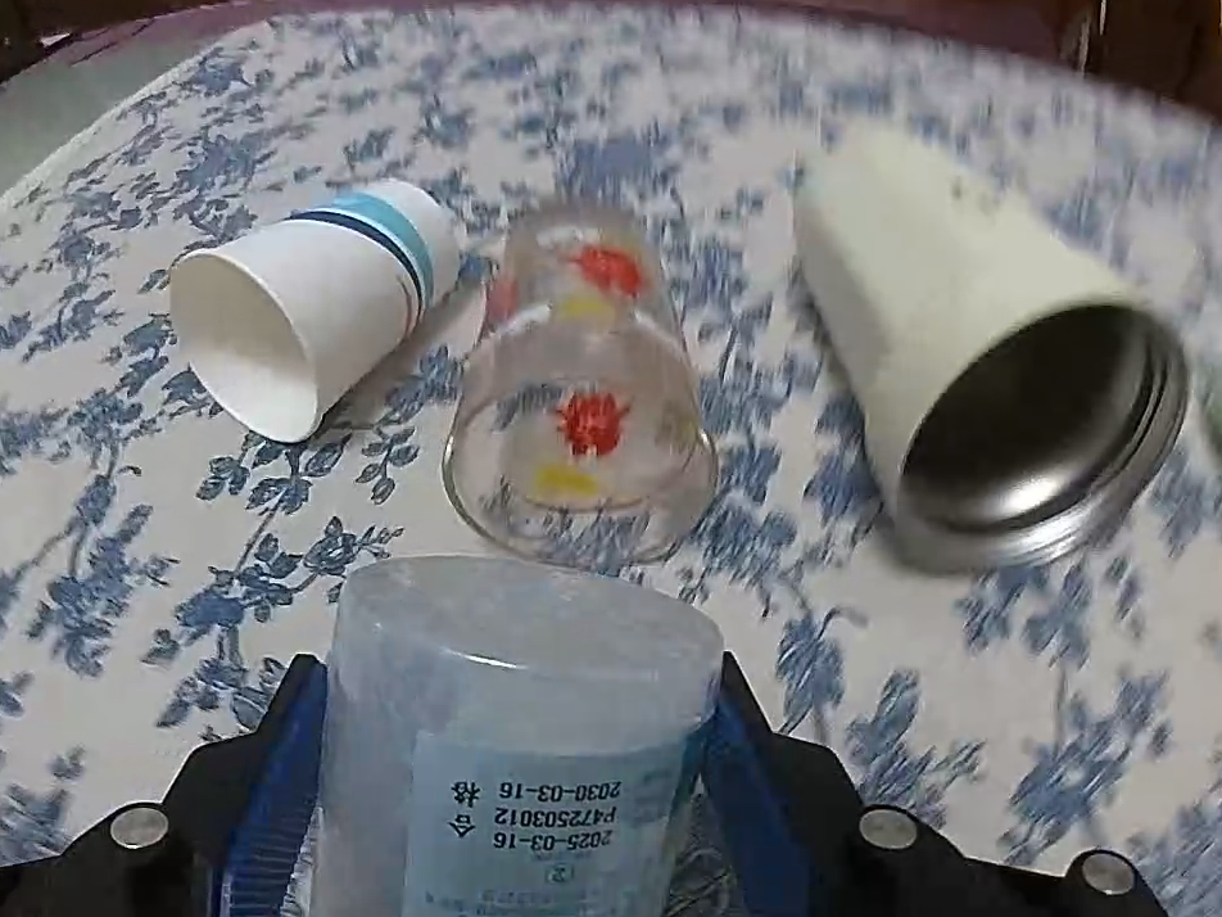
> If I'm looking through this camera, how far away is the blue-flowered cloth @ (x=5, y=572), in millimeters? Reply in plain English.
The distance between the lens and the blue-flowered cloth @ (x=5, y=572) is 232 mm.
